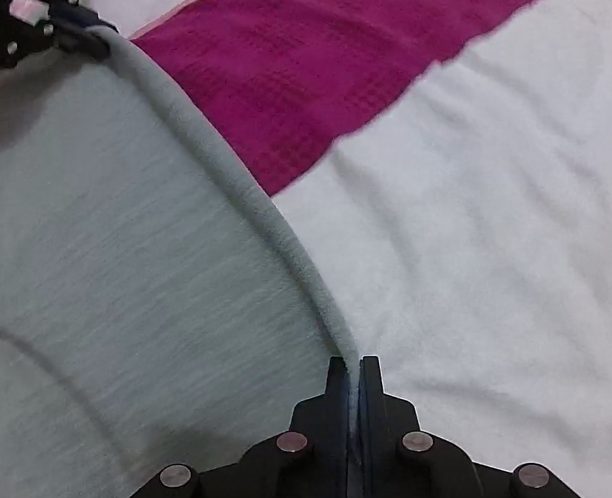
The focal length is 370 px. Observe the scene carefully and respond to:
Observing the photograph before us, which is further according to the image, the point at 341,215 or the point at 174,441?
the point at 341,215

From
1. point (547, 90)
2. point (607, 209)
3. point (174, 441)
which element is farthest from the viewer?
point (547, 90)

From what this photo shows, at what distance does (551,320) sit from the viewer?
12.3 centimetres

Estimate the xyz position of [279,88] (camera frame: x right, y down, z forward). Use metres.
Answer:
(-0.015, -0.082, 0.180)

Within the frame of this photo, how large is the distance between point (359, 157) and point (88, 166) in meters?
0.136

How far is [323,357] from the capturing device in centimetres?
12.5

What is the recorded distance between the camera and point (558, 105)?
0.166 m

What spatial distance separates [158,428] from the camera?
119 mm

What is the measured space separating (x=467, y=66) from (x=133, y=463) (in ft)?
0.822

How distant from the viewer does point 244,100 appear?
0.585 ft

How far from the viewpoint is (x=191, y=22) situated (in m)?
0.215

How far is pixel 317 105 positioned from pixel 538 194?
112mm

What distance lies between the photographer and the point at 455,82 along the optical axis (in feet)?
0.574

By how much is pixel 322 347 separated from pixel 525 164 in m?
0.125

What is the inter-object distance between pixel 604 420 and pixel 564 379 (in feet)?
0.095

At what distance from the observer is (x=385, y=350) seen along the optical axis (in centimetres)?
12.6

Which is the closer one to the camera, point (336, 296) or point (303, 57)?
point (336, 296)

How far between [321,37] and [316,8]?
3.6cm

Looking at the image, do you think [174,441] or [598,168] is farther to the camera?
[598,168]

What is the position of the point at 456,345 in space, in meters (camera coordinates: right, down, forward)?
(0.054, 0.035, 0.124)

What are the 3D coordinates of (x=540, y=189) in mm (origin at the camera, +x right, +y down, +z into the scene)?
(106, -29, 145)

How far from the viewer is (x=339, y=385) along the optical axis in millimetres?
102

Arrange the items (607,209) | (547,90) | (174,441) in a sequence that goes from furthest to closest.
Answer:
(547,90) > (607,209) > (174,441)
